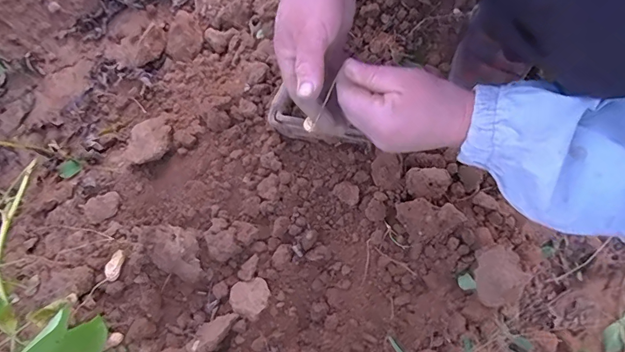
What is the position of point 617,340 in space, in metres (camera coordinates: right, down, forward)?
(0.412, 0.223, 0.554)

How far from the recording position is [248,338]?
19.68 inches

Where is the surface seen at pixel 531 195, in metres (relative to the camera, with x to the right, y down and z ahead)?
(0.164, 0.014, 0.306)

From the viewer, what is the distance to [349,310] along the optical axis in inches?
20.38

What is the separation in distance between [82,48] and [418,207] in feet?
1.867

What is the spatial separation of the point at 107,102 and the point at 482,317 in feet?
1.989

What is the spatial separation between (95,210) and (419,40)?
47.0 cm

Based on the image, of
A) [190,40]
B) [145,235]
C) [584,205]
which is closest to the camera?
[584,205]

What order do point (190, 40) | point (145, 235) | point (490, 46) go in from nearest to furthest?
point (145, 235)
point (490, 46)
point (190, 40)

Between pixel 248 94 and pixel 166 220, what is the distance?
19.8 centimetres

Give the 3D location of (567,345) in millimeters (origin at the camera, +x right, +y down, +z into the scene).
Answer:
(347, 229, 557)

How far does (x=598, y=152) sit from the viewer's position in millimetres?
281

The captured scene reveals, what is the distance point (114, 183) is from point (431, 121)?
0.419m

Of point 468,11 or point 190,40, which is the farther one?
point 190,40

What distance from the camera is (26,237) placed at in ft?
1.763

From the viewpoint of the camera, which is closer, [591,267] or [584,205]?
[584,205]

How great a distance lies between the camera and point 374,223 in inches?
20.07

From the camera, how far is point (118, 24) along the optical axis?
0.650 m

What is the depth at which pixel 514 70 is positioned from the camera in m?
0.516

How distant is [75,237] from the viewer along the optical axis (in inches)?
20.08

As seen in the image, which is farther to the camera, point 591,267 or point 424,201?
point 591,267

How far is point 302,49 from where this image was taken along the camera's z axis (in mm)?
315

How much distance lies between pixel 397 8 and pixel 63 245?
51.6 cm
